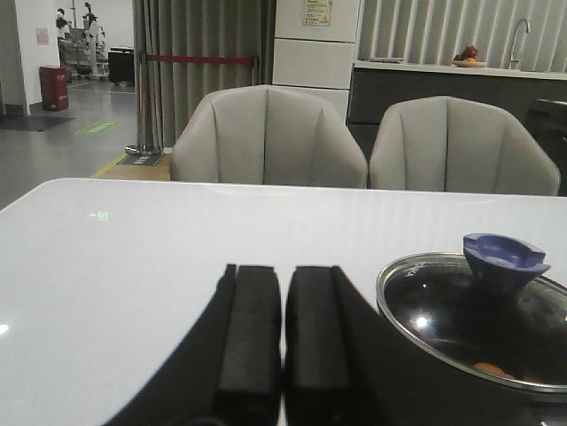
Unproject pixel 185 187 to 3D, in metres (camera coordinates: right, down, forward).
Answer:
(-0.190, -0.011, 0.837)

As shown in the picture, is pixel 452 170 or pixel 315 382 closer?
pixel 315 382

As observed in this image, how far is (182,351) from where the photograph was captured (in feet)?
0.266

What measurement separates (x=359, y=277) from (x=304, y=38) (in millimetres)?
2928

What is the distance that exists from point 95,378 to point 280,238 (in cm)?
33.5

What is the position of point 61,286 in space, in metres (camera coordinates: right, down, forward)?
(-0.249, 0.104, 0.490)

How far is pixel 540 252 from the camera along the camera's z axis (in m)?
0.321

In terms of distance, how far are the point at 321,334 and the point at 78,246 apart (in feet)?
1.866

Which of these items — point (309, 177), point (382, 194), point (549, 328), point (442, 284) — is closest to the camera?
point (549, 328)

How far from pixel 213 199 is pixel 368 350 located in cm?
72.4

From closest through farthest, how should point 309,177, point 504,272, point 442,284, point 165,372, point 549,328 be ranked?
point 165,372, point 504,272, point 549,328, point 442,284, point 309,177

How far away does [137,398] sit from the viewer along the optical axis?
0.070 meters

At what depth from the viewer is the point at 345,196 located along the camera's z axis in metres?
0.848

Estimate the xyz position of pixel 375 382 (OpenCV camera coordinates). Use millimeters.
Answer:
(15, 31, 72)

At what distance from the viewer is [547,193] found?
3.608ft

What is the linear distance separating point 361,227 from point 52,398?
48.8cm

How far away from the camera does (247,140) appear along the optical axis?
1.158 m

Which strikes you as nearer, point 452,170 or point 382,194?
point 382,194

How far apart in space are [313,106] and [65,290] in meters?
0.829

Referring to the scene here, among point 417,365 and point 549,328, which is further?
point 549,328

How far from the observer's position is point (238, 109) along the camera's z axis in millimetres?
1146

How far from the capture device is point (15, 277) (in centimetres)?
50.2

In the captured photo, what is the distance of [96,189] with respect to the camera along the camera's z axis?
2.599 ft
